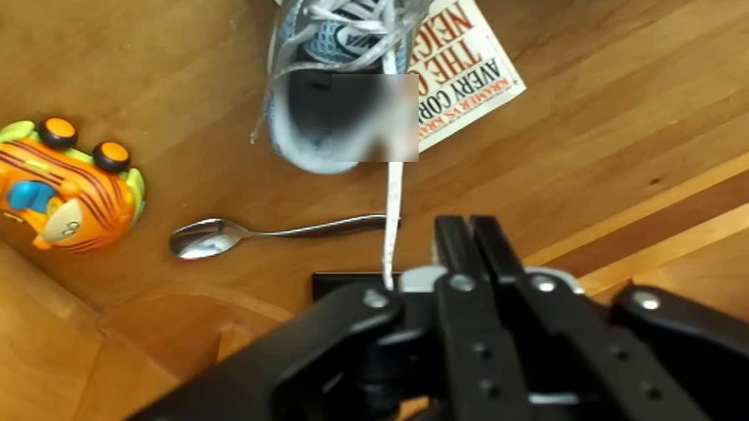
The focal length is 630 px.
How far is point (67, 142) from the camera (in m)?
0.488
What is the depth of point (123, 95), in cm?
48.8
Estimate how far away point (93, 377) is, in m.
0.580
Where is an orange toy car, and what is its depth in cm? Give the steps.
Pixel: (69, 191)
Endpoints: (34, 245), (77, 149)
Apparent span = sqrt((77 - 34)^2 + (245 - 149)^2) = 105 px
Actual span ≈ 8.2 cm
Depth = focal length * actual span / apparent span = 630 * 8.2 / 105 = 49.2 cm
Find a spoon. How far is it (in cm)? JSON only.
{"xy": [202, 239], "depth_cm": 55.4}
